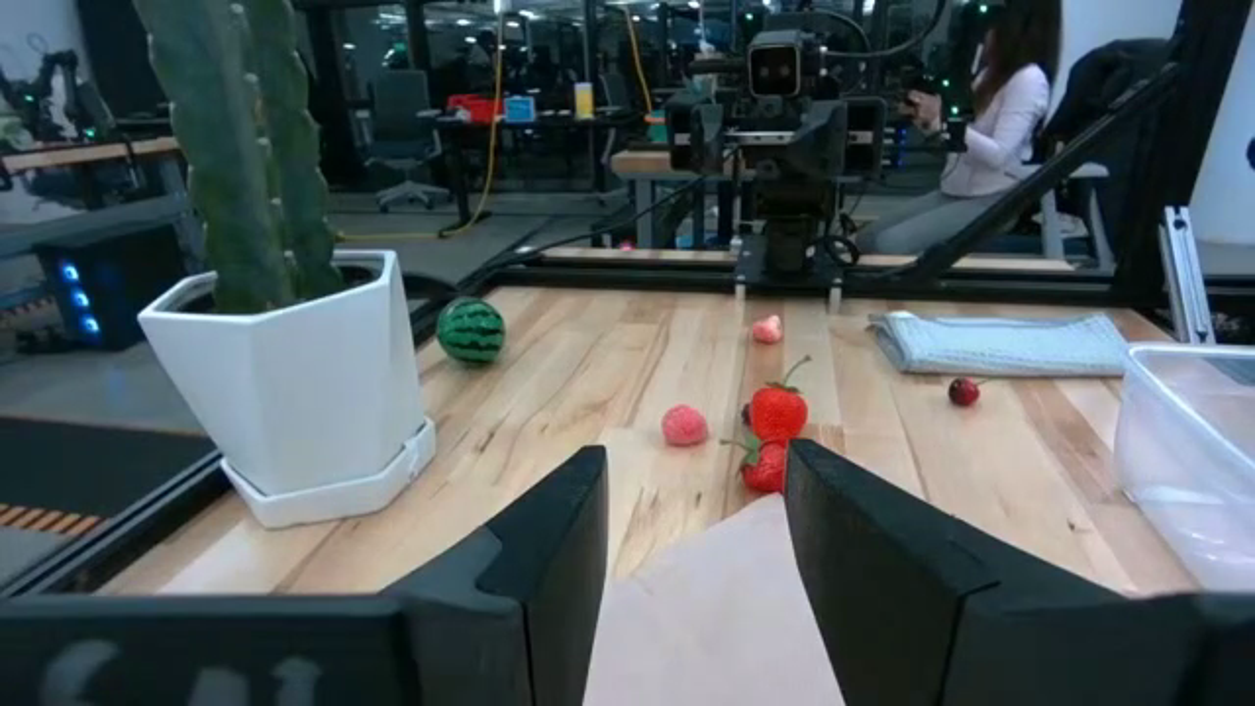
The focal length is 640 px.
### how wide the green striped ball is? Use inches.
Approx. 2.3 in

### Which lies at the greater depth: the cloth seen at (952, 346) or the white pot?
The cloth

